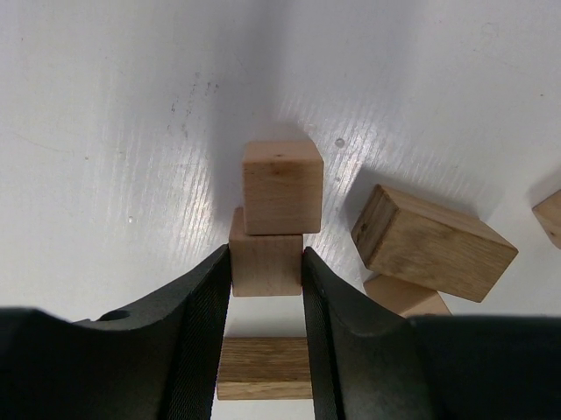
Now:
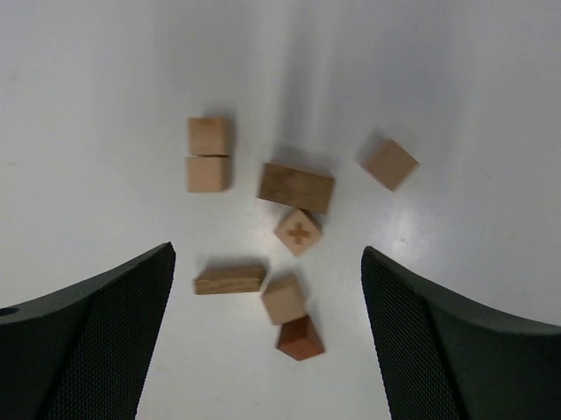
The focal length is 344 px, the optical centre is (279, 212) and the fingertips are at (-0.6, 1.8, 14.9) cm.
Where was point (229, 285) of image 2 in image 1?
[276, 390]
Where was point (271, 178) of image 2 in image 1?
[404, 237]
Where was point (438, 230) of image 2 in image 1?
out of view
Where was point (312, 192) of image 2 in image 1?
[472, 268]
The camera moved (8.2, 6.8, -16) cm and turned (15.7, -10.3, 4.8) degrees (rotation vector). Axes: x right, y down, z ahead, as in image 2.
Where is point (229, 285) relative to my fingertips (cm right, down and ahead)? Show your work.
Same point in image 1: (276, 390)
Lens distortion: small
Without the rotation = (276, 390) rotated by (-15.7, 10.3, -4.8) degrees = (368, 536)
Disparity in y = 536 - 285 = 251 px
Pixels from centre = 536 - 212 = 324 px
Depth = (focal length · move down - pixels from centre · move ahead) / disparity = (344 · 6.8 - 324 · (-16)) / 251 = (2339.2 - (-5184)) / 251 = 7523.2 / 251 = 30.0 cm
Right of the camera = (x - centre x) · depth / focal length = (229 - 279) · 30.0 / 344 = -4.4 cm
Down from the camera = (y - centre y) · depth / focal length = (285 - 212) · 30.0 / 344 = 6.4 cm
From the fingertips = (right, down, depth) - fingertips = (-4.4, 6.4, 30.0) - (-0.6, 1.8, 14.9) = (-3.8, 4.6, 15.1) cm
Between the fingers? no
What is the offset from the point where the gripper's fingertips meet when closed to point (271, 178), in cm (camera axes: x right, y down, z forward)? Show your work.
Same point in image 1: (404, 237)
Lens distortion: small
Without the rotation = (404, 237) rotated by (-15.7, 10.3, -4.8) degrees = (497, 328)
Disparity in x = 497 - 271 = 226 px
Pixels from centre = 497 - 279 = 218 px
Depth = (focal length · move right - pixels from centre · move ahead) / disparity = (344 · 8.2 - 218 · (-16)) / 226 = (2820.8 - (-3488)) / 226 = 6308.8 / 226 = 27.9 cm
Right of the camera = (x - centre x) · depth / focal length = (271 - 279) · 27.9 / 344 = -0.6 cm
Down from the camera = (y - centre y) · depth / focal length = (178 - 212) · 27.9 / 344 = -2.8 cm
From the fingertips = (right, down, depth) - fingertips = (-0.6, -2.8, 27.9) - (-0.6, 1.8, 14.9) = (0.0, -4.6, 13.0) cm
Between the fingers? no
